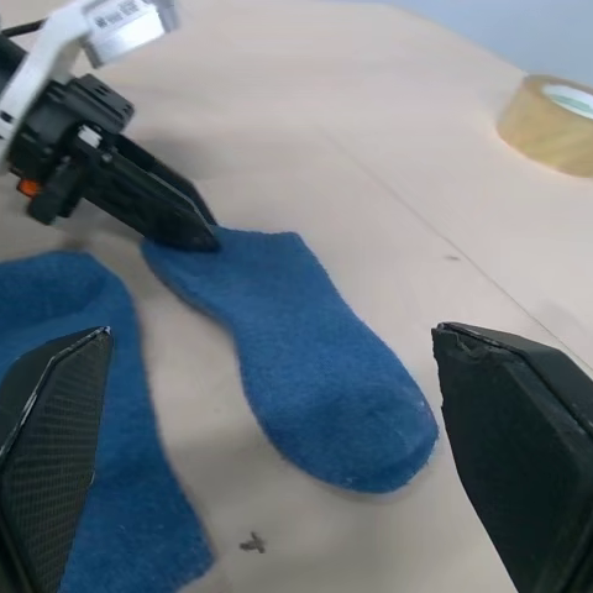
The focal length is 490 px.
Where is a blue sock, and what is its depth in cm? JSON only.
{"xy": [336, 402], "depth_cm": 20.5}
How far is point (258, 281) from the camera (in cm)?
24.8
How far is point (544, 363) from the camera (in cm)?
7.2
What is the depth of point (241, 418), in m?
0.194
